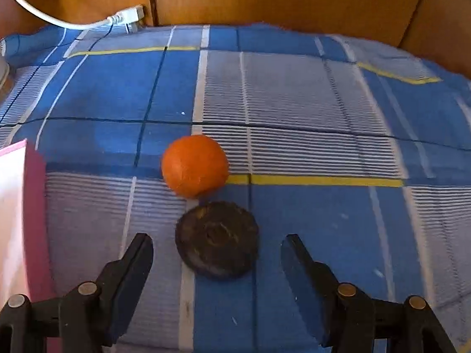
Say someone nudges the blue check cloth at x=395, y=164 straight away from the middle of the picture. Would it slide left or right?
right
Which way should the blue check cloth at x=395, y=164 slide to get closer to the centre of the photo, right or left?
left
